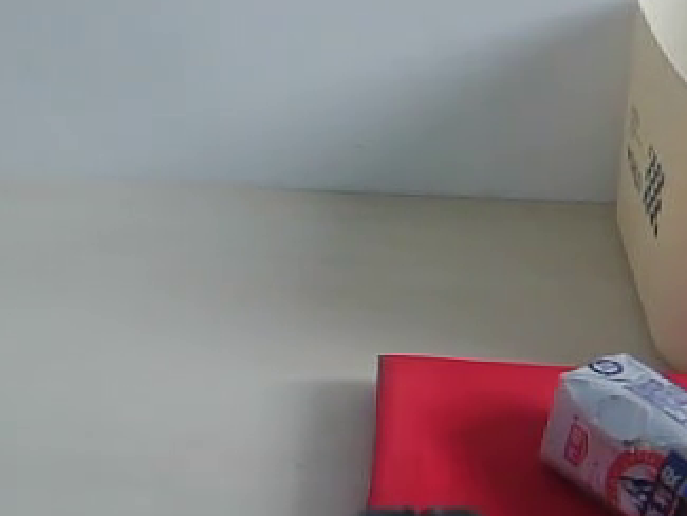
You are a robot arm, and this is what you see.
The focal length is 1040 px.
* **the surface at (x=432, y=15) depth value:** 0.644 m
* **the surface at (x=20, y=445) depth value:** 0.466 m
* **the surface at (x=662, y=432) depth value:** 0.371 m
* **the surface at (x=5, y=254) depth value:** 0.624 m
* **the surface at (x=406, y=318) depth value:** 0.569 m
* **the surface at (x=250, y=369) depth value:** 0.521 m
